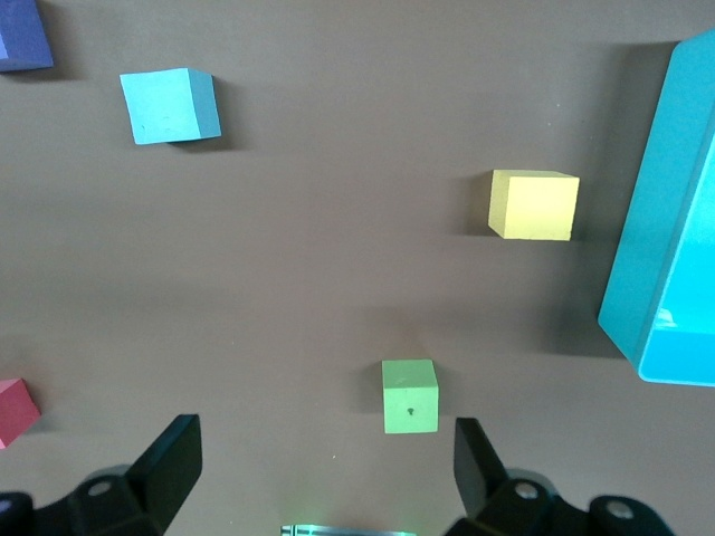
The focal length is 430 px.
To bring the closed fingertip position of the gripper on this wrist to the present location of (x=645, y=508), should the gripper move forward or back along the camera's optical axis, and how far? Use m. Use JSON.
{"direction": "back", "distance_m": 0.069}

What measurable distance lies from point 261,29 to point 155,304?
323 mm

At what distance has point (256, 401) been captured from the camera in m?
0.550

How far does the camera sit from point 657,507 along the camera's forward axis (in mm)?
598

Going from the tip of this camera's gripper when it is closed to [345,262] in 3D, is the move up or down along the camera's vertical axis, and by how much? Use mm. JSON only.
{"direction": "up", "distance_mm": 67}

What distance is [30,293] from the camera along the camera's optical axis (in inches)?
19.92

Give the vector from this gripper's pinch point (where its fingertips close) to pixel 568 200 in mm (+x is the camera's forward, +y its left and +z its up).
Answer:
(232, -202, 123)

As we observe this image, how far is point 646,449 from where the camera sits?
56.6 cm

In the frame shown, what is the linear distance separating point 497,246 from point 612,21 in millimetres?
237

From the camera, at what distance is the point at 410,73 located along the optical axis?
0.421m

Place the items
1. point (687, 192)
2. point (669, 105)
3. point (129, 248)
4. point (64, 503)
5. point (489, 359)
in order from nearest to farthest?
point (64, 503) < point (687, 192) < point (669, 105) < point (129, 248) < point (489, 359)

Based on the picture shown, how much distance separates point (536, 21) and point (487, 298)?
28.5cm

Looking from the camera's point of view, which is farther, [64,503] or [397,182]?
[397,182]

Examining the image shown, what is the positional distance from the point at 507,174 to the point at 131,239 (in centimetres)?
40.8

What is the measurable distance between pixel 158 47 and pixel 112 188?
0.154 metres

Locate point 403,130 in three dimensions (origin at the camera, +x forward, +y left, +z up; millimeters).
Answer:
(439, -44, 142)

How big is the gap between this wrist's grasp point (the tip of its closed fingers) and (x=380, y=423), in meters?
0.421

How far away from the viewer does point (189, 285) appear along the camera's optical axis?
500 mm

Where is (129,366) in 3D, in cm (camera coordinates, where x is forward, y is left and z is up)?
(53.7, 28.9, -12.1)

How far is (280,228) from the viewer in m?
0.476

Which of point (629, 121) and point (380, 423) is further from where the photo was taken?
point (380, 423)

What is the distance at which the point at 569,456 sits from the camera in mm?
571

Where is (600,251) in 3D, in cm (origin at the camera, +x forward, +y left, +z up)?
(47.8, -26.7, 2.0)

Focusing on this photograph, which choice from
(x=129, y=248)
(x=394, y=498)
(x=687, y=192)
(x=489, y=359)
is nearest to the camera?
(x=687, y=192)

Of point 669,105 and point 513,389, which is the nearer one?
point 669,105

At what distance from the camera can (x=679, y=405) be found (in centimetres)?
54.3

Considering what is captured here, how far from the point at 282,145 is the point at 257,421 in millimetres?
349
